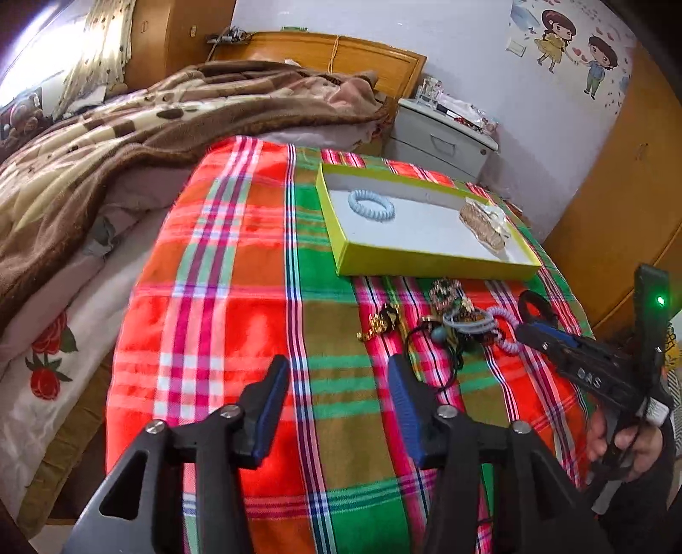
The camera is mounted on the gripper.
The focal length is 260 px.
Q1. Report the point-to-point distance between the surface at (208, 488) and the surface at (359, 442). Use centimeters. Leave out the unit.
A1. 10.9

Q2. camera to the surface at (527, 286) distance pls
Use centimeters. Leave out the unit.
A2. 28.6

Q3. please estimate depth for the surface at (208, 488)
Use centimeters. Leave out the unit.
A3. 4.3

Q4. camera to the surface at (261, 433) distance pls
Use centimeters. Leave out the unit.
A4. 7.0

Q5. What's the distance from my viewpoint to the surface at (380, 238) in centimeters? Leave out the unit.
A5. 25.8

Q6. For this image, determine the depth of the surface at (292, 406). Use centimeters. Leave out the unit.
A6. 14.0

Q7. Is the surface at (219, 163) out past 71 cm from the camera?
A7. No.

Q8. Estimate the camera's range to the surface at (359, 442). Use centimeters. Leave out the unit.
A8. 13.5

